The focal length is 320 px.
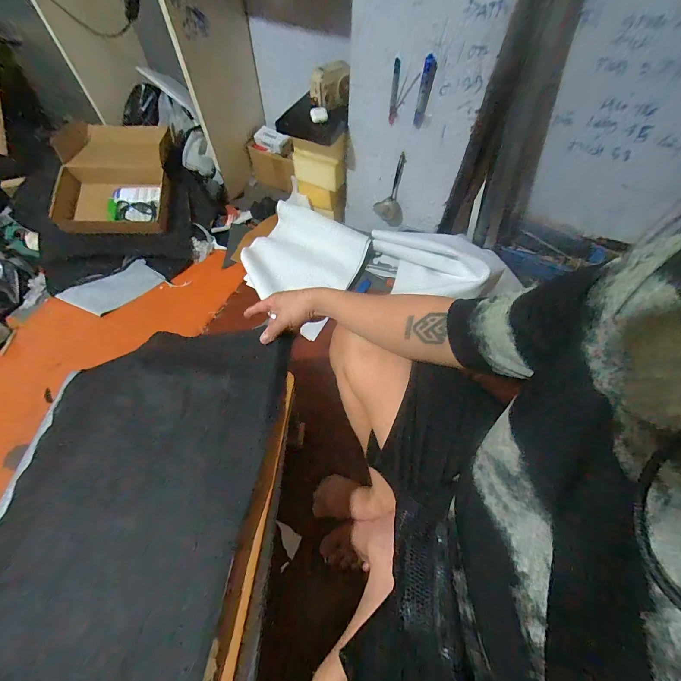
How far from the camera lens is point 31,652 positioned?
35.6 centimetres

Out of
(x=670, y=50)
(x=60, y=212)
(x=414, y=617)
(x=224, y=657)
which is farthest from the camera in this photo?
(x=60, y=212)

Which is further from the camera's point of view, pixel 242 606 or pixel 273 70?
pixel 273 70

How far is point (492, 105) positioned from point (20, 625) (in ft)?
5.075

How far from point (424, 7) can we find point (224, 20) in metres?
0.577

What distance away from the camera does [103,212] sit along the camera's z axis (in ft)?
3.265

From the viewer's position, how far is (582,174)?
979 mm

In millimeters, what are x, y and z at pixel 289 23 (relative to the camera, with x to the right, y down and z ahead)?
(-145, -901, 901)

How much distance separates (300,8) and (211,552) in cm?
123.3

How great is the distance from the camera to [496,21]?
657 millimetres

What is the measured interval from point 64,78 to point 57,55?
0.065 metres

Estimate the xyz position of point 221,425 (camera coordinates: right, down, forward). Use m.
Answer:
(-0.190, 0.135, 0.506)

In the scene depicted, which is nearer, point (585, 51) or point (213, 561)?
point (213, 561)

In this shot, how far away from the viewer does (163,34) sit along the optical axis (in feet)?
2.786

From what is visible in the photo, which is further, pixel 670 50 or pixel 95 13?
pixel 95 13

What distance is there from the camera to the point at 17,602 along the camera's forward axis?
376 mm

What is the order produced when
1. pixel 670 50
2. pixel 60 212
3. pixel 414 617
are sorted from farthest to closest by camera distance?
pixel 60 212 → pixel 670 50 → pixel 414 617

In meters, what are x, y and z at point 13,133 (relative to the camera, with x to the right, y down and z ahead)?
(-1.192, -0.755, 1.155)

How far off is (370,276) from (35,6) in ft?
4.003

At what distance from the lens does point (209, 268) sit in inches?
39.69

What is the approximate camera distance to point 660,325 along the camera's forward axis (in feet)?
0.723

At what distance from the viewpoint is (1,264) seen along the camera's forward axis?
0.980m

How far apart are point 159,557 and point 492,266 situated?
93.0 centimetres
